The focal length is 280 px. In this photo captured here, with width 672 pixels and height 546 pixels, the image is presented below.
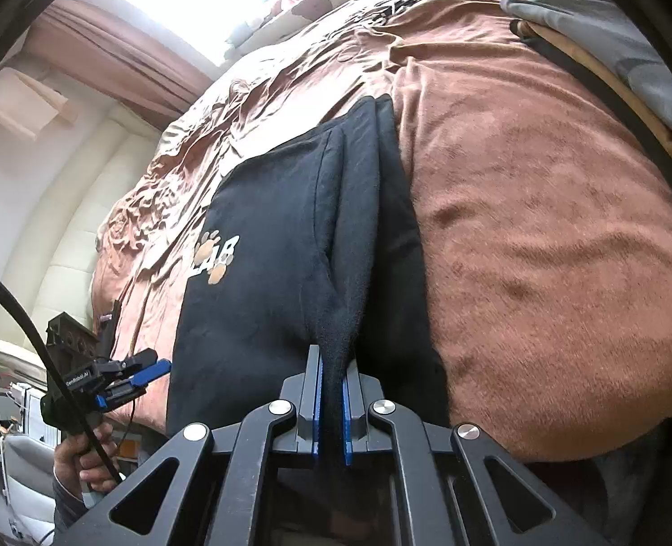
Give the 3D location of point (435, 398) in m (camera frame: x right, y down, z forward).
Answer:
(0.047, 0.058, 0.118)

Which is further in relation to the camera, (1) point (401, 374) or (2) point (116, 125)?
(2) point (116, 125)

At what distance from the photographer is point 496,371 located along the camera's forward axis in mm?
108

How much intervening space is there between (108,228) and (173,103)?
91.7cm

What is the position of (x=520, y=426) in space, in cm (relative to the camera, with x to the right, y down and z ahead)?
(7.9, 6.4, 8.8)

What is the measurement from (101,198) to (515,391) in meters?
1.799

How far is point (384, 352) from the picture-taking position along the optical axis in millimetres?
131

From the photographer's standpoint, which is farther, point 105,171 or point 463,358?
point 105,171

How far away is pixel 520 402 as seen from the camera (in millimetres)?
94

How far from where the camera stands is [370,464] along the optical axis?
0.223ft

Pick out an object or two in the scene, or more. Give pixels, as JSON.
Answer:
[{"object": "shirt", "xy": [266, 257]}]

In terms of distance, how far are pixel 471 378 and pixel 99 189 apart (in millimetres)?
1816

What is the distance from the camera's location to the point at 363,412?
0.262 feet

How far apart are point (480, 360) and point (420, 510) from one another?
0.296 ft

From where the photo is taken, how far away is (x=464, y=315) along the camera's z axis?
13.2 centimetres

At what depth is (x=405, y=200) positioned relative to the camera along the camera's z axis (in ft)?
0.572

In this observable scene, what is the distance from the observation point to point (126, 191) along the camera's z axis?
1.274 metres
